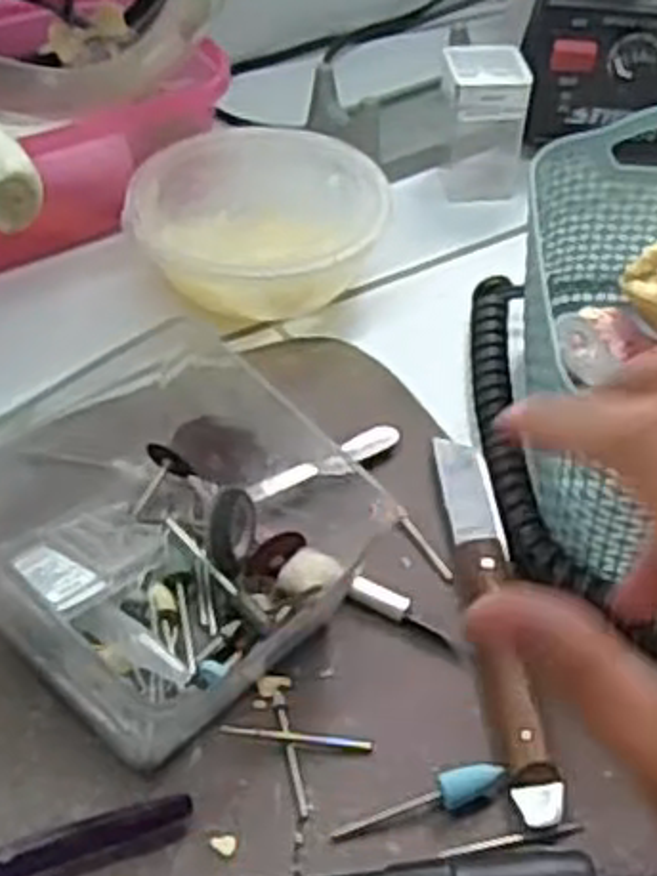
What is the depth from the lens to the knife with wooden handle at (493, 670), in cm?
40.3
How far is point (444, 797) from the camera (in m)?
0.348
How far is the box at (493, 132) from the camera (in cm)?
57.7
